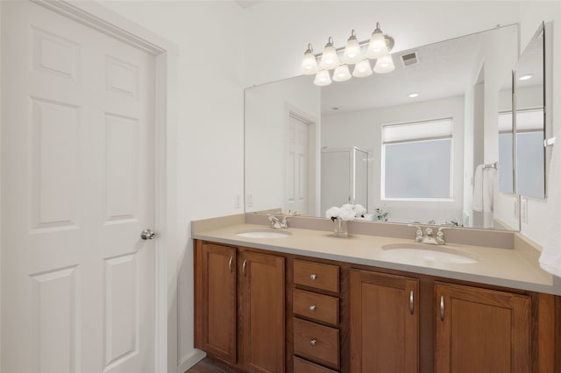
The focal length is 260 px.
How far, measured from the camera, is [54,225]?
127 centimetres

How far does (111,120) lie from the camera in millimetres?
1488

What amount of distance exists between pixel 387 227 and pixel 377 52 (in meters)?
1.15

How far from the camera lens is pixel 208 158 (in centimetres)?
202

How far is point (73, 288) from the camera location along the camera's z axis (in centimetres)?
133

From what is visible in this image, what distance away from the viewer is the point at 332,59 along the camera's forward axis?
6.27 feet

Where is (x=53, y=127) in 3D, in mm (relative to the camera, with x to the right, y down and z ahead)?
(-1077, -281, 1260)

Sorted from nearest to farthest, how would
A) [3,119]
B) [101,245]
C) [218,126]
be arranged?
[3,119] < [101,245] < [218,126]

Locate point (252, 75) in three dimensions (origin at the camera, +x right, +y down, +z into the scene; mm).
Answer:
(-246, -990, 2365)

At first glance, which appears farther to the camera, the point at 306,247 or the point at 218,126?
the point at 218,126

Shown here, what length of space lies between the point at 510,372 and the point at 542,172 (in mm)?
767

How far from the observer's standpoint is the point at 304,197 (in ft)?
7.11

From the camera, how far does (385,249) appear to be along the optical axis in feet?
4.93

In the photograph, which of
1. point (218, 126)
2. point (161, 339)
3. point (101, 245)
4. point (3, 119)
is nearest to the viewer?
point (3, 119)

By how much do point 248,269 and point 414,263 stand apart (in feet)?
3.02

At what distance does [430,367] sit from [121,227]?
168 centimetres

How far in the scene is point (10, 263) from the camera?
1133 mm

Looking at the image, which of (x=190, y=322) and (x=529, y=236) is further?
(x=190, y=322)

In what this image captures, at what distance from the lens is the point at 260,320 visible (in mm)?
1553

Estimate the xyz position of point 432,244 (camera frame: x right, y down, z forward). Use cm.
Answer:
(88, 34, 153)

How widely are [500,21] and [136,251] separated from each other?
2.47m

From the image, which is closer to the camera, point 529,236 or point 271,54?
point 529,236

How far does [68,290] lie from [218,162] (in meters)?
1.21
